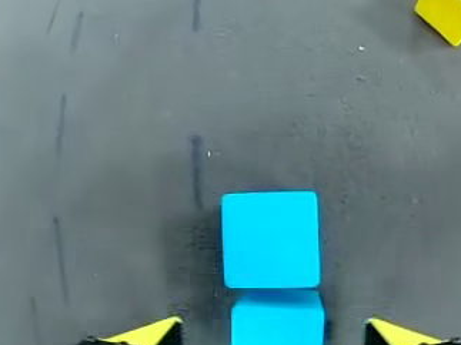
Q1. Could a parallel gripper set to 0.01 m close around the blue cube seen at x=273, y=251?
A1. No.

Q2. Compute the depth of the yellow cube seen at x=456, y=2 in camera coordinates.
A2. Roughly 0.092 m from the viewpoint.

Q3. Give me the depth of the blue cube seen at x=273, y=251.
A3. Its depth is about 0.091 m.

